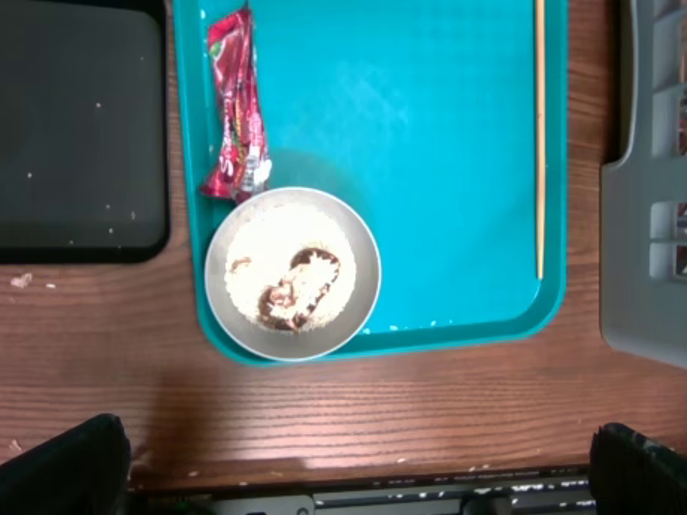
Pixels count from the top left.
Question: How far must you still advance to be level with the white bowl seen at column 272, row 344?
A) 8.5 in B) 5.4 in
Answer: A

Question: What is the depth value of the red snack wrapper?
A) 12.9 in B) 25.9 in
Answer: A

Question: how far is the white bowl seen at column 272, row 344 off the gripper centerline, left or right?
A) left by 2.5 in B) right by 2.5 in
Answer: A

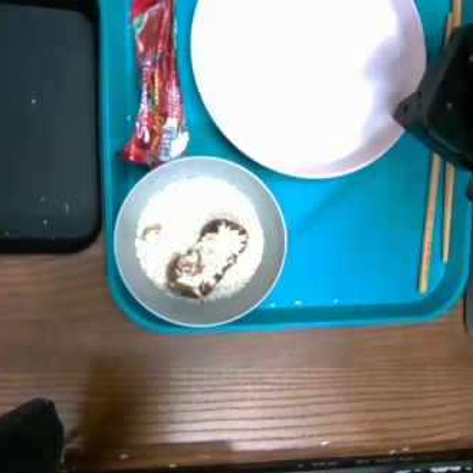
Question: How far must you still advance to be level with the teal tray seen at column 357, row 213?
A) 12.0 in B) 18.2 in
Answer: A

Question: What is the depth value of the red wrapper?
A) 12.5 in B) 27.0 in C) 39.7 in D) 18.4 in
Answer: A

Question: how far is the red wrapper off the gripper centerline, left or right?
A) left by 3.4 in B) right by 3.4 in
Answer: A

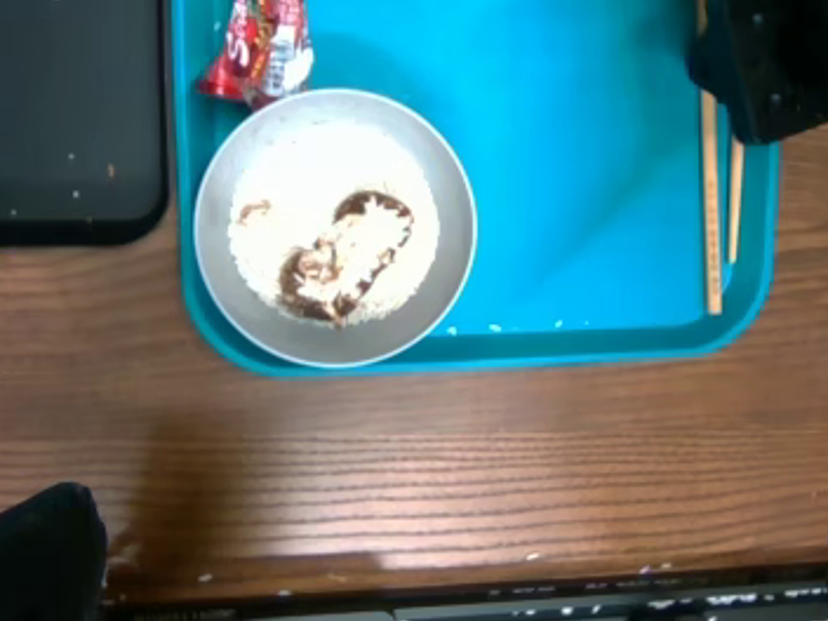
Question: How far must you still advance to be level with the red snack wrapper?
A) 10.6 in B) 16.2 in
Answer: A

Question: What is the depth value of the white bowl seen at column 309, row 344?
A) 25.2 in B) 13.9 in
Answer: B

Question: how far is the white bowl off the gripper centerline, left or right?
A) right by 2.9 in B) left by 2.9 in
Answer: B

